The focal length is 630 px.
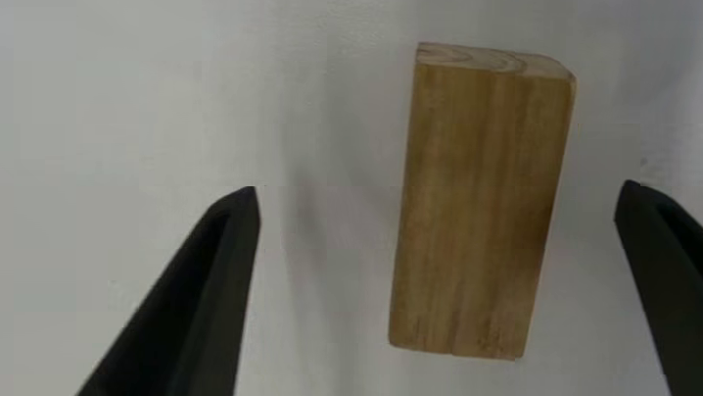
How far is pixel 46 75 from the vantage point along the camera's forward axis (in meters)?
0.15

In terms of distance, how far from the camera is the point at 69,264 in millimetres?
170

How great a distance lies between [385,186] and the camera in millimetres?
150

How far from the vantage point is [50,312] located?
17.7 cm

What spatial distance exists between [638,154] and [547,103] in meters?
0.04

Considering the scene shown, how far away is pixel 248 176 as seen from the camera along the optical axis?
0.15 meters

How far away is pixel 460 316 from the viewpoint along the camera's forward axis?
0.12 m

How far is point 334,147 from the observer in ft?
0.49

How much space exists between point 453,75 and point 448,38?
0.03 meters

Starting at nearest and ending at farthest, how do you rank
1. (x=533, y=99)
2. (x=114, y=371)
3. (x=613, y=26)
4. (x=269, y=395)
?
(x=114, y=371) < (x=533, y=99) < (x=613, y=26) < (x=269, y=395)

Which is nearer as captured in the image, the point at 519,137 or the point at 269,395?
the point at 519,137

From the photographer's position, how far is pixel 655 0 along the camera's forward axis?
0.417ft

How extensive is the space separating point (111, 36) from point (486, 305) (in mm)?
101

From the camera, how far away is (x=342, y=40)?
0.458 ft

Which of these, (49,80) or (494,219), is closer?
(494,219)

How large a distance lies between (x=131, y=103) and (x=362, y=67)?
0.06 metres

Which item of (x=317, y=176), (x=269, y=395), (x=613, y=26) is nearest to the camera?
(x=613, y=26)

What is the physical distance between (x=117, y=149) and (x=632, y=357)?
139mm

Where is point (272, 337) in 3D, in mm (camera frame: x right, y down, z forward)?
(-21, 38, 170)

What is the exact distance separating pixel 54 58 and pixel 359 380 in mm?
109

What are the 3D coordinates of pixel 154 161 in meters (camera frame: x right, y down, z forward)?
(-0.047, -0.009, 0.156)

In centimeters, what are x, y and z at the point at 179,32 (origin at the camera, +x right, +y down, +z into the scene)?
(-3.7, -3.6, 14.4)
